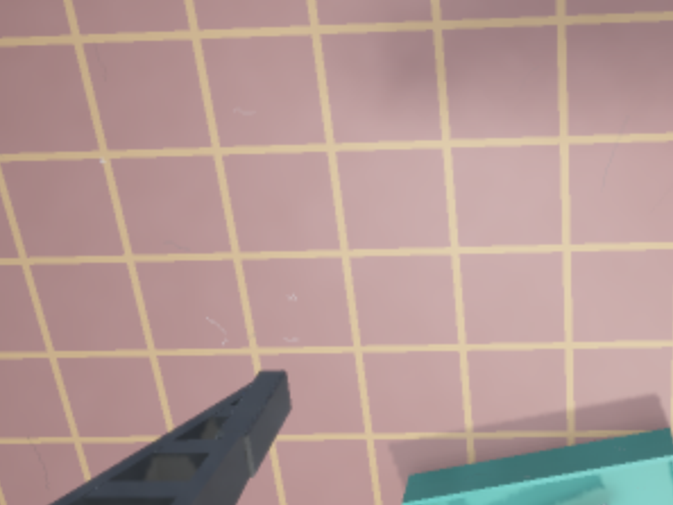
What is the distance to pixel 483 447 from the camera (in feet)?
0.811

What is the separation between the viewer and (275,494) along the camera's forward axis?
285 mm

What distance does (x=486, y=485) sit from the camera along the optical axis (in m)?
0.239

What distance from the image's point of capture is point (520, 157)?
0.192 meters

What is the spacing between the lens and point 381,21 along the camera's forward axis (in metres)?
0.188

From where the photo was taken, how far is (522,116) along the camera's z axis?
18.6cm

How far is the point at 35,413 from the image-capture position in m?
0.299

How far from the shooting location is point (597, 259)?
20.0cm

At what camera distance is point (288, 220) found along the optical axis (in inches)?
9.00
